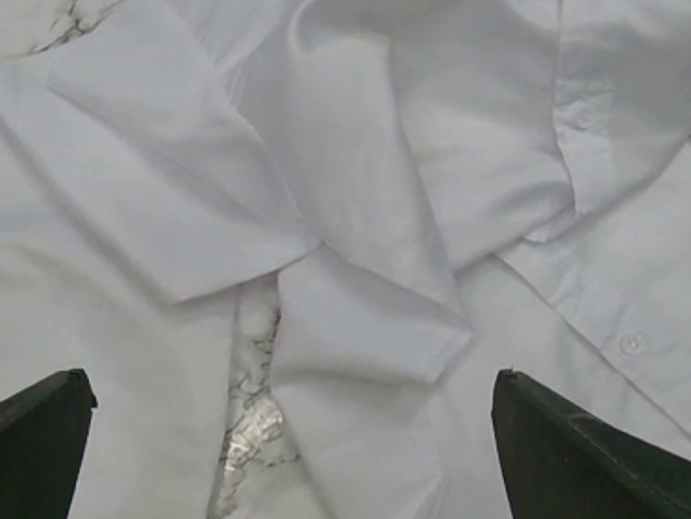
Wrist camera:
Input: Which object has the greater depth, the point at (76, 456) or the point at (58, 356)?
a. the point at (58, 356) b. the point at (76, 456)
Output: a
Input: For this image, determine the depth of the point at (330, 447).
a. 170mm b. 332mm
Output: b
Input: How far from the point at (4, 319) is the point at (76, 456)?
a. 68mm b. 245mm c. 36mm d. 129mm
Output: b
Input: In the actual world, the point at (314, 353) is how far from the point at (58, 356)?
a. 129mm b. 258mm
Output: a
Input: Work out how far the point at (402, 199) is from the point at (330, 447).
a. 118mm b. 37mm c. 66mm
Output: a
